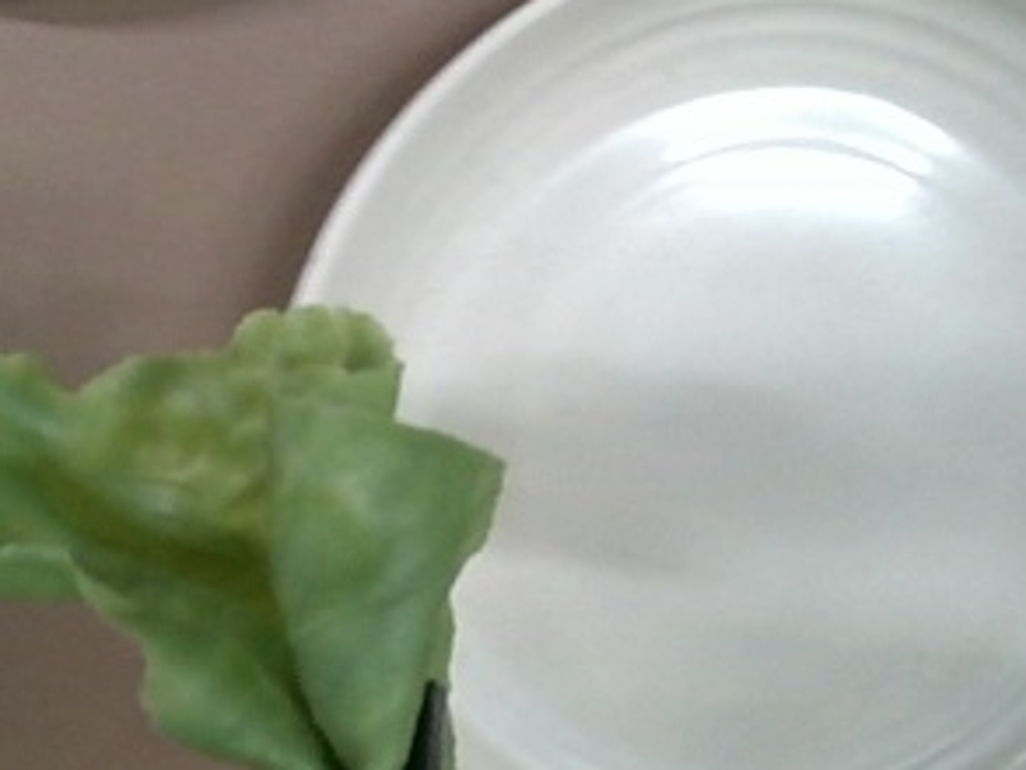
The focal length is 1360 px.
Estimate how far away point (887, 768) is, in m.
0.274
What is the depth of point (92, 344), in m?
0.252
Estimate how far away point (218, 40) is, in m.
0.246
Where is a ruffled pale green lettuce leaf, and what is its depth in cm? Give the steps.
Position in the image: (236, 498)
Edge pixels: (5, 353), (448, 642)
Span in pixels = sqrt((448 - 5)^2 + (642 - 353)^2) = 529 px
Physical span ≈ 5.6 cm
Distance = focal length * physical span / span in pixels = 1360 * 5.6 / 529 = 14.4 cm
